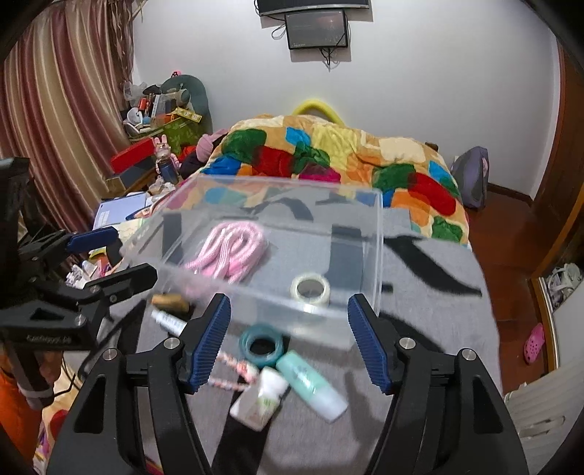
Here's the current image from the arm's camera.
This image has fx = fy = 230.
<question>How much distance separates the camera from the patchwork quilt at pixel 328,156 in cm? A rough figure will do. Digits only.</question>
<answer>76</answer>
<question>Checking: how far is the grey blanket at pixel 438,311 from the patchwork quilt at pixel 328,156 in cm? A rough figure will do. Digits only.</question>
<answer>68</answer>
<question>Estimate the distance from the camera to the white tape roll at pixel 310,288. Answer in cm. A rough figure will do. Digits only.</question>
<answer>21</answer>
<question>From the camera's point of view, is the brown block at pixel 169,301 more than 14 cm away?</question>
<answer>Yep</answer>
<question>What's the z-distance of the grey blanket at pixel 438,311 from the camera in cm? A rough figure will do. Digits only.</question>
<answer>19</answer>
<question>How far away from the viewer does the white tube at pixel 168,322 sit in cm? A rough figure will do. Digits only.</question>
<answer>20</answer>
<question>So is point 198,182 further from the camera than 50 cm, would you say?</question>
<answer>Nope</answer>
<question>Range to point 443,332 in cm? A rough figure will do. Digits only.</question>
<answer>17</answer>
